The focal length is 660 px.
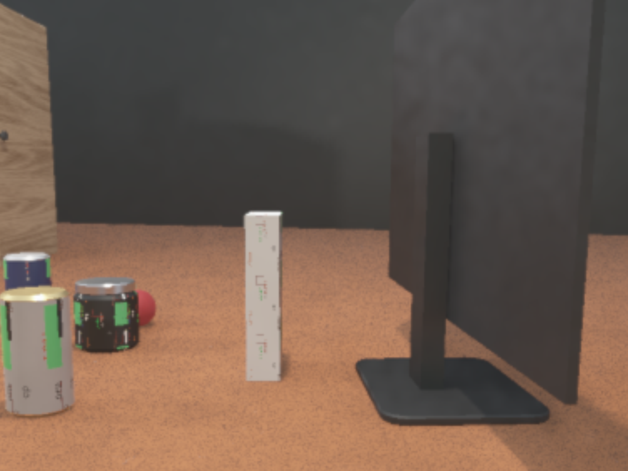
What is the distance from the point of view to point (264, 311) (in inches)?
29.76

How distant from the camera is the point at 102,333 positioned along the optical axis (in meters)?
0.877

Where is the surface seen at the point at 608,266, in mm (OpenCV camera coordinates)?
(844, 91, 1921)

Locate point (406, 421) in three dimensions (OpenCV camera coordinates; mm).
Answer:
(88, 177, 620)

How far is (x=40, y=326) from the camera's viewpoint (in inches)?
24.61

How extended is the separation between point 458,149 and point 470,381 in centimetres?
25.9

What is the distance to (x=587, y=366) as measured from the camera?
2.764ft

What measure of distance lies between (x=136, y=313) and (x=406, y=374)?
39.0 cm

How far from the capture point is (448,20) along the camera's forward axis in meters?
0.716

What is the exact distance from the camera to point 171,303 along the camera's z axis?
1.275m

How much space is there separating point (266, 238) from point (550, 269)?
14.37 inches

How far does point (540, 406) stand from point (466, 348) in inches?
11.01

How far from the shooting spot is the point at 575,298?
42.2 centimetres

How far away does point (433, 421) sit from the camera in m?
0.622
